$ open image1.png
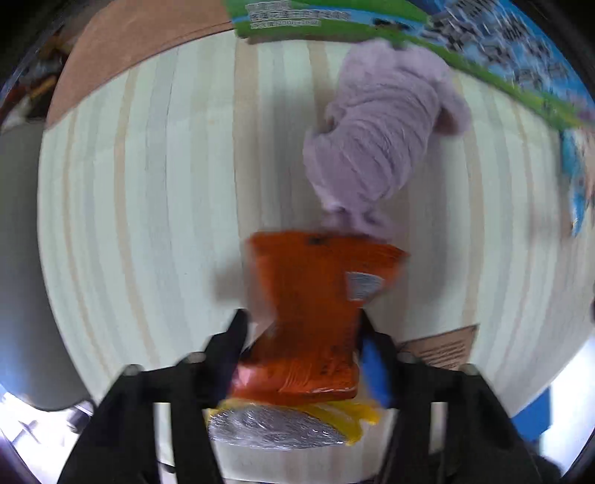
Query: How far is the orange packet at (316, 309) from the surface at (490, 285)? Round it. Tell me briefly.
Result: They're about 13 centimeters apart.
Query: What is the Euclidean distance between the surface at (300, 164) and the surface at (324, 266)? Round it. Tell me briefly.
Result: approx 5 centimeters
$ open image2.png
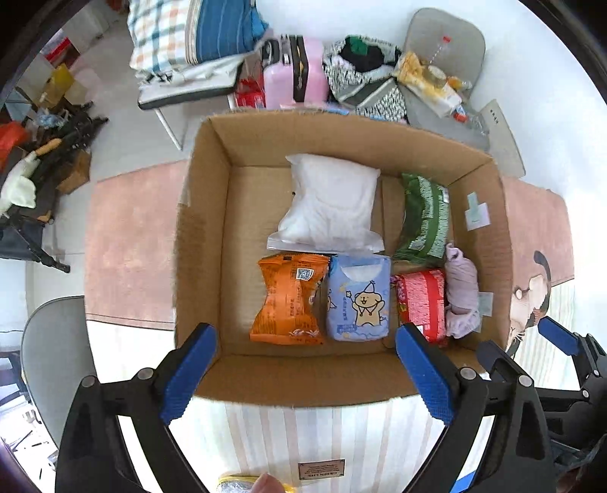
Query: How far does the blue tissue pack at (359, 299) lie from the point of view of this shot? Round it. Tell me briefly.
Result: 24 centimeters.
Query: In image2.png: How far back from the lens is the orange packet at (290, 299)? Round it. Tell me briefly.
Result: The depth is 23 centimeters.
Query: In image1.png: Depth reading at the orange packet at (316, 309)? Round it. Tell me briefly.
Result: Somewhere near 9 centimeters.
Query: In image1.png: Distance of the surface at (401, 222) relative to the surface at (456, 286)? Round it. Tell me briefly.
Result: Around 6 centimeters.
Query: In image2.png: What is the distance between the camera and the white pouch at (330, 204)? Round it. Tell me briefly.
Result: About 23 centimeters.
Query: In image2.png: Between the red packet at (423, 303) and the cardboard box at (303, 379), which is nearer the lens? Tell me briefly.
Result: The cardboard box is closer to the camera.
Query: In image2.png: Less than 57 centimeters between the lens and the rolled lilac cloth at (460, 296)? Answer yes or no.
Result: yes
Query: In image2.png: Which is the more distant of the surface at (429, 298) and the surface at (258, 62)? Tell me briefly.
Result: The surface at (258, 62) sits farther back.
